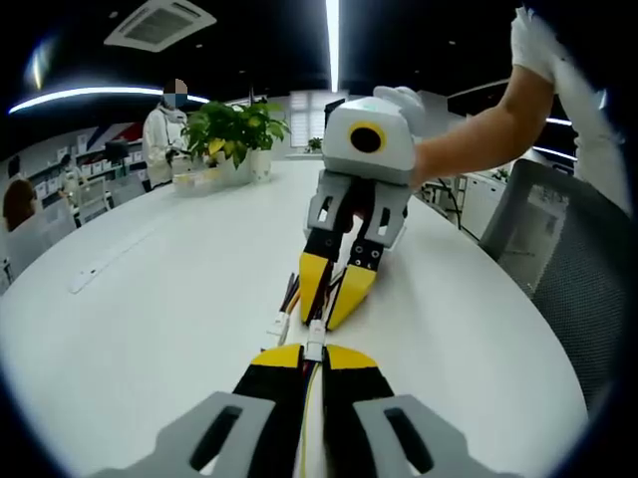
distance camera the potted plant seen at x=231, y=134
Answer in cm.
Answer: 54.2
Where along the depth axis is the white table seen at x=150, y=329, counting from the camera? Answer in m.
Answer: 0.124
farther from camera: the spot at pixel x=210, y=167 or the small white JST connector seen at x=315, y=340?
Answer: spot at pixel x=210, y=167
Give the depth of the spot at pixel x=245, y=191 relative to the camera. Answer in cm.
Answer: 56.6
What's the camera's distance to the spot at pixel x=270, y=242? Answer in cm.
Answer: 26.9
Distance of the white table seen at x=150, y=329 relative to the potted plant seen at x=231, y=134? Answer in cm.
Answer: 60.1
